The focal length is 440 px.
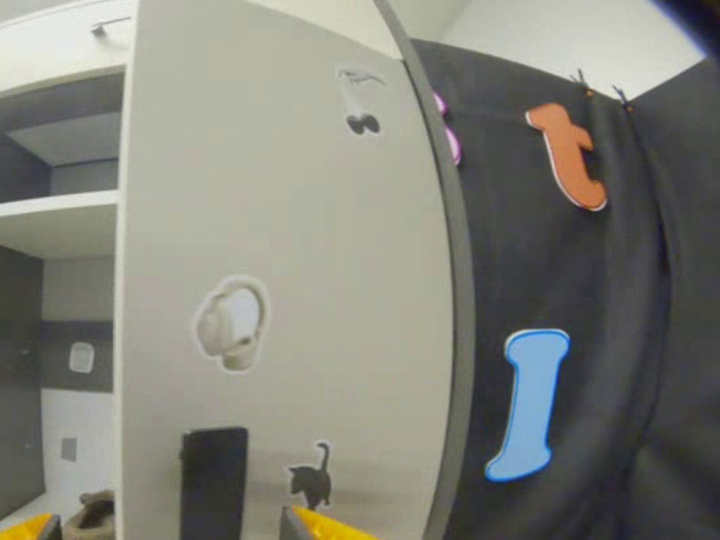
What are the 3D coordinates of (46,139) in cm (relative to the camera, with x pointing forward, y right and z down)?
(45.6, -39.6, -22.9)

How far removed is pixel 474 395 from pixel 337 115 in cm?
63.2

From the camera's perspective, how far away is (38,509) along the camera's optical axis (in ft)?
1.306

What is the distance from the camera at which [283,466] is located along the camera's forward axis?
0.718ft

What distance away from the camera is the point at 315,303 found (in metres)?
0.250

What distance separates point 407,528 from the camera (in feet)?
0.958

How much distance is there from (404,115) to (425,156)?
4.4 centimetres

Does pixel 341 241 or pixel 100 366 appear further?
pixel 100 366

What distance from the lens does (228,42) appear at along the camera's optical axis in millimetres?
246

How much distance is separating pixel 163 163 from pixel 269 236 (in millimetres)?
73

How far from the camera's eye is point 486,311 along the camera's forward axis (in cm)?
77.7

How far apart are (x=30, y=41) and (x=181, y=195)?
1.335 ft

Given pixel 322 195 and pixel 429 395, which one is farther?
pixel 429 395

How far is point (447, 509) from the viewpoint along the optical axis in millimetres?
308

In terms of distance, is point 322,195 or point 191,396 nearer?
point 191,396

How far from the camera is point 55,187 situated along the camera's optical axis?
0.541 m

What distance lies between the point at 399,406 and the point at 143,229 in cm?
21.1

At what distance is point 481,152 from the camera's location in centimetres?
82.5

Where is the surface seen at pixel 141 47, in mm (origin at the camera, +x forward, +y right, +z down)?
(202, -105, -155)

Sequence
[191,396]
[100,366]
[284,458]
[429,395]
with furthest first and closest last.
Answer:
1. [100,366]
2. [429,395]
3. [284,458]
4. [191,396]

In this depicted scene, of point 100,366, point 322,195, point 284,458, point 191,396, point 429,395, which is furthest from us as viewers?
point 100,366

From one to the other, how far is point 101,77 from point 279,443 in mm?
427

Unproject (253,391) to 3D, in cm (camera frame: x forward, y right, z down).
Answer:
(21.2, -5.4, 7.2)
